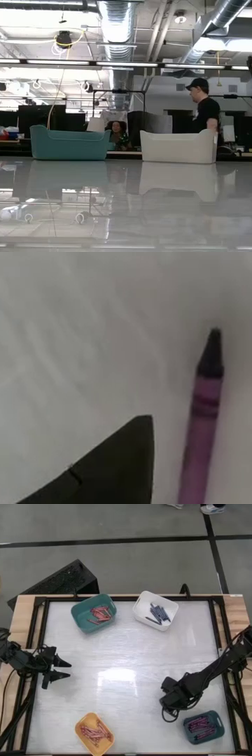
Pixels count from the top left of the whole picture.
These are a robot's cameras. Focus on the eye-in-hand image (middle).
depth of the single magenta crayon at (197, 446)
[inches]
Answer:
5 in
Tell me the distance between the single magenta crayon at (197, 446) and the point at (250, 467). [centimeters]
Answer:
2 cm
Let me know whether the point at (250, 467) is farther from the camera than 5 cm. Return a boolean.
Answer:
true
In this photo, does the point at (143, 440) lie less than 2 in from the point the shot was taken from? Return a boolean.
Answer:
false
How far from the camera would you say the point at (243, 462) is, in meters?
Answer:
0.13 m
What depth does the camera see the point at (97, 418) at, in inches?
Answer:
5 in
